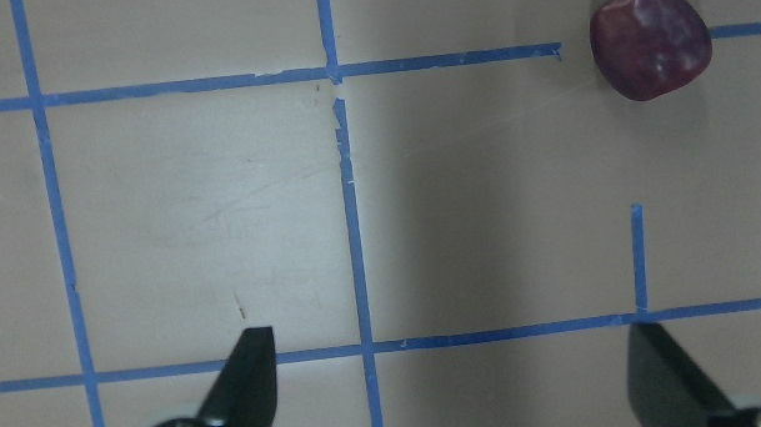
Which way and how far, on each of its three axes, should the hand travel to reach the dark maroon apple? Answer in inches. 6.4 right / 3.6 up / 10.5 forward
